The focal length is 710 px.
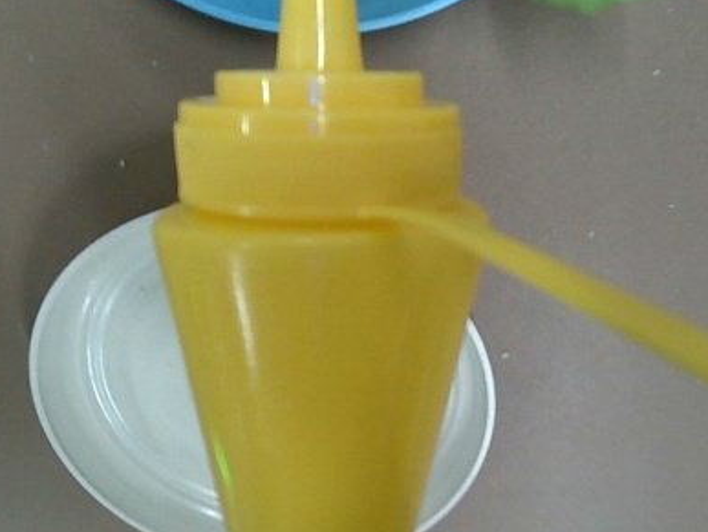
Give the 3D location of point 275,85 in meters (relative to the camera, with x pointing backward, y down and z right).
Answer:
(-0.090, -0.022, -0.010)

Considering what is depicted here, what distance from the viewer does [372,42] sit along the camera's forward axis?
0.263 metres

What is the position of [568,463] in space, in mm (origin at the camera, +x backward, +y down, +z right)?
(-339, 98, 106)

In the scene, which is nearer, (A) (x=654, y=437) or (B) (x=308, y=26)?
(B) (x=308, y=26)

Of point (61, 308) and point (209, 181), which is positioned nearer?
point (209, 181)

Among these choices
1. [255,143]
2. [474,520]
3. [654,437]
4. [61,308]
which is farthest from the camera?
[474,520]

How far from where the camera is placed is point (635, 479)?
0.341m

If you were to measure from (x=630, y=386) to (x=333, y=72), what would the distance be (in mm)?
272

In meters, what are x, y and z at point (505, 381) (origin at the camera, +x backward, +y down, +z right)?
(-0.321, 0.053, 0.070)

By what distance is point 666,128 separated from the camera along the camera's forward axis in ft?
0.879

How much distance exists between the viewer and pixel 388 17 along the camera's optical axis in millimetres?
235

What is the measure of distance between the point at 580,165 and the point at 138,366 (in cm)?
20.7

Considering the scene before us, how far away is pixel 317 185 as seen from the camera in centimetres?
8.6

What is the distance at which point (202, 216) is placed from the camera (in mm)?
90

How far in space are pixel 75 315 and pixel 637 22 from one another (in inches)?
9.60

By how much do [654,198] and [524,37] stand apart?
83 millimetres

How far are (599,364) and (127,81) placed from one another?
22.9cm

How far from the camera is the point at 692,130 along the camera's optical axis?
0.267 metres

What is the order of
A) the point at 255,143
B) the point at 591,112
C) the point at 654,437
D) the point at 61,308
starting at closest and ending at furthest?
the point at 255,143
the point at 591,112
the point at 61,308
the point at 654,437

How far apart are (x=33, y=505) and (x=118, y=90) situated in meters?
0.230

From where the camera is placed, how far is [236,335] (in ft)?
0.286

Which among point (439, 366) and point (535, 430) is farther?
point (535, 430)

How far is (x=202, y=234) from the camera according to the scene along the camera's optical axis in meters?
0.087
